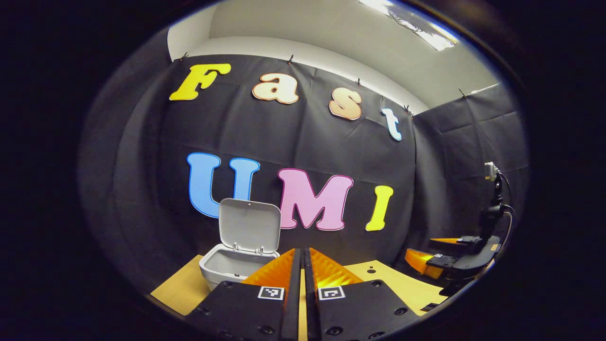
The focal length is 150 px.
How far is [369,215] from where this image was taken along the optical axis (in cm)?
73.4

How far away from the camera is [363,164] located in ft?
2.41

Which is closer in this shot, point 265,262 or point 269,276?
point 269,276

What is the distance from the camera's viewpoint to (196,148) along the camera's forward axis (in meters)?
0.54

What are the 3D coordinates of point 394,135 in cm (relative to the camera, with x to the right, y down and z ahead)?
(58.2, -28.6, 82.1)

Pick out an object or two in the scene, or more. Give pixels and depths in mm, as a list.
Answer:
- desk (369, 271): 672 mm
- bin (234, 265): 395 mm

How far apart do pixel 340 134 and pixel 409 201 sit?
674 mm

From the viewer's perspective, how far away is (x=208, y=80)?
1.797 feet

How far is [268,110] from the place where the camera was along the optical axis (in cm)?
63.3

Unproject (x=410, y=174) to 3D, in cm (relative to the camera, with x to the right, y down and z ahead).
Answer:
(70.7, -0.2, 82.1)

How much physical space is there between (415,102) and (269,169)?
8.537 feet

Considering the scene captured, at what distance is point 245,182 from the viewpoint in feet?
1.97

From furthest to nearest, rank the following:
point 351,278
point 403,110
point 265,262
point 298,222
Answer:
point 403,110
point 298,222
point 265,262
point 351,278

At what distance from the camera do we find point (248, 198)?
0.60 meters

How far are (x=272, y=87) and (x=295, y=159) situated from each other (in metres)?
0.45

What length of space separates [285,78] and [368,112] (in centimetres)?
53.7

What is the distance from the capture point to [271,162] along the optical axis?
0.64 meters
